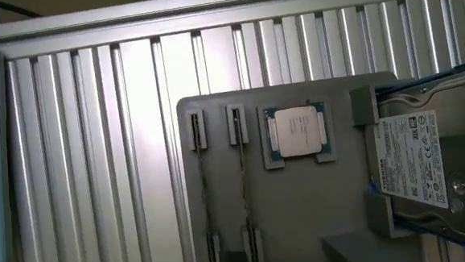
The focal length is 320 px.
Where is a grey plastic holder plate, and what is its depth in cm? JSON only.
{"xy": [305, 201], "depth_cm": 29.1}
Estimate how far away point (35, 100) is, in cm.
30.4
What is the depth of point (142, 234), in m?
0.301
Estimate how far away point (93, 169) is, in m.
0.304
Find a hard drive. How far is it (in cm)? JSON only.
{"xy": [415, 146], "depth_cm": 21.6}
